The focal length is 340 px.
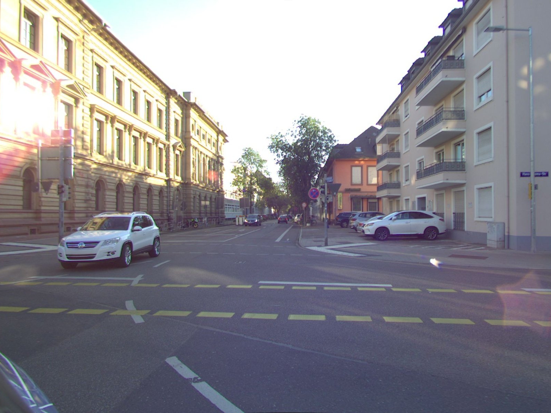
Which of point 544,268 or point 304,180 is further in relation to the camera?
point 304,180

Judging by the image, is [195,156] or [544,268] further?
[195,156]

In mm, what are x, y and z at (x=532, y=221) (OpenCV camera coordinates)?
(10130, 573, 13097)

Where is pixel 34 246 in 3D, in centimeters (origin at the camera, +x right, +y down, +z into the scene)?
(-1250, 202, 1845)

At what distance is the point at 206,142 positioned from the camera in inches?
2238

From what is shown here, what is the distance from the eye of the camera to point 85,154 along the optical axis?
26.6 metres

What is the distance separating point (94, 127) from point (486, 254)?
28.6m

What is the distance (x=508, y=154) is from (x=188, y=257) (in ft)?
43.7

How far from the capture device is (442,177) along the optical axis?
17776mm

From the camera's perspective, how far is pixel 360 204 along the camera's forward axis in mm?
47282

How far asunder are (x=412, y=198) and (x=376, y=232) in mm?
9096

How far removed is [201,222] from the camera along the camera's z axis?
42.5 m

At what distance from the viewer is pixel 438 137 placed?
19323mm

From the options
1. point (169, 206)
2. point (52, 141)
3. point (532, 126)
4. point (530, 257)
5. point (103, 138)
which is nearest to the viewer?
point (530, 257)

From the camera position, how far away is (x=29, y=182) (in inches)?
860

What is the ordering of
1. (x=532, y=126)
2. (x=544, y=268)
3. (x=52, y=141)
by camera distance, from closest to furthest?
1. (x=544, y=268)
2. (x=532, y=126)
3. (x=52, y=141)

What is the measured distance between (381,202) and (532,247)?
2333 cm

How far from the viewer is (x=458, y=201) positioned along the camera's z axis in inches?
734

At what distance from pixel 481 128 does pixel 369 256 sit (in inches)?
344

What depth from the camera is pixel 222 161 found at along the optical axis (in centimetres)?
7065

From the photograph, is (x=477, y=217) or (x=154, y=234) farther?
(x=477, y=217)

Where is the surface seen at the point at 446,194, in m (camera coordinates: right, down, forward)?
(10.21, -0.70, 20.00)

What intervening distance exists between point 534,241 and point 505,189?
2.43 metres
